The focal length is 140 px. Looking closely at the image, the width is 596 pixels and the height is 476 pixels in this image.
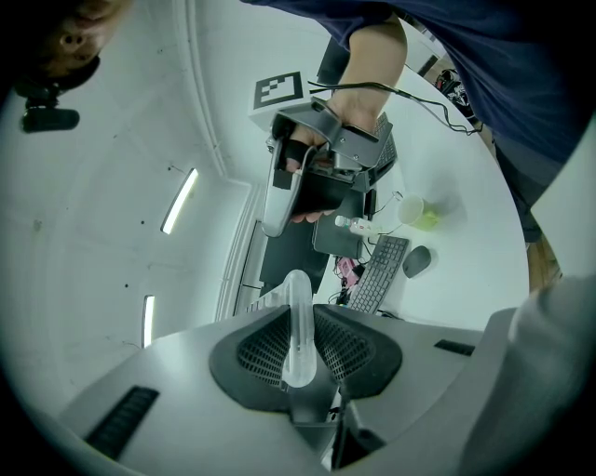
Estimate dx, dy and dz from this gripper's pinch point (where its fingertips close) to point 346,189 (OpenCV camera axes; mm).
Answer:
(53, -114, 59)

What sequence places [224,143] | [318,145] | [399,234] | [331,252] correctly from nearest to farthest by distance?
[318,145], [399,234], [331,252], [224,143]

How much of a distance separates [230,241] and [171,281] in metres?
1.654

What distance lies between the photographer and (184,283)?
259.6 cm

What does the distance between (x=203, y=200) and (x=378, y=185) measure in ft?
12.418

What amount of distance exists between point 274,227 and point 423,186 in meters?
0.507

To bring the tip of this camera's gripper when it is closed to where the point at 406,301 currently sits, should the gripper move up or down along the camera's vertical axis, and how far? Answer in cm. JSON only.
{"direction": "down", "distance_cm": 14.8}

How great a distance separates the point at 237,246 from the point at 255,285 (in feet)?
3.581

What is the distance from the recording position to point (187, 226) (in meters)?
2.724

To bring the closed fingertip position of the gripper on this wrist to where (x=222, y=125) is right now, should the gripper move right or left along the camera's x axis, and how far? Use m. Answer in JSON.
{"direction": "left", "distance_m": 1.505}

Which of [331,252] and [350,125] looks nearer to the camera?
[350,125]

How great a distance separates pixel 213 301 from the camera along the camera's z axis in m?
2.655

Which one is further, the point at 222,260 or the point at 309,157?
the point at 222,260

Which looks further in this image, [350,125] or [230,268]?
[230,268]

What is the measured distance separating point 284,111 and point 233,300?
365.1 centimetres

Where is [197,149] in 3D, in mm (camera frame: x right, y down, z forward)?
(-2169, -1879, 2348)

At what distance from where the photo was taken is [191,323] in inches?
95.86

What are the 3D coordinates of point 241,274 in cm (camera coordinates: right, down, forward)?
(-142.6, 96.2, 329.8)

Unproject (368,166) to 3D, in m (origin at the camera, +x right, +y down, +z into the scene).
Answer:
(0.069, -0.069, 0.123)

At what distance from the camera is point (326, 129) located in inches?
4.25

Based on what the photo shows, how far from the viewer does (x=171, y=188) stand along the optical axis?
6.786ft

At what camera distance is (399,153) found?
0.478 meters

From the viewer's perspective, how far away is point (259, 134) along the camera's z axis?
90.47 inches

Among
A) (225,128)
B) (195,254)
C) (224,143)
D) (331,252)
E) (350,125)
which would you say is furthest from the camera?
(195,254)

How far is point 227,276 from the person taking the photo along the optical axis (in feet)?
9.173

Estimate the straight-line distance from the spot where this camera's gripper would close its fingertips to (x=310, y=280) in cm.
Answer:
73.6

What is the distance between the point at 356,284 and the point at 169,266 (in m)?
3.455
